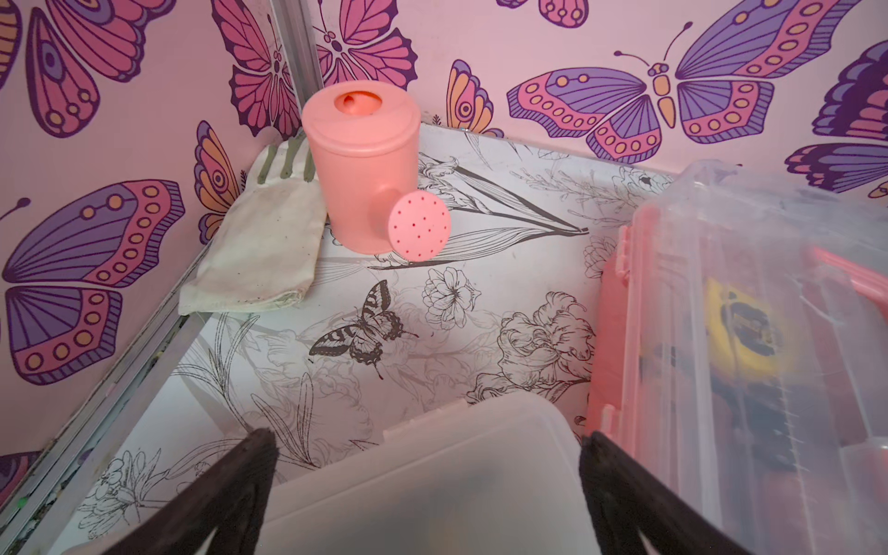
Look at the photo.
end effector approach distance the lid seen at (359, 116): 8.0 inches
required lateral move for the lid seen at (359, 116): left
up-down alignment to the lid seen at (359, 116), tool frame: up 3.1 inches
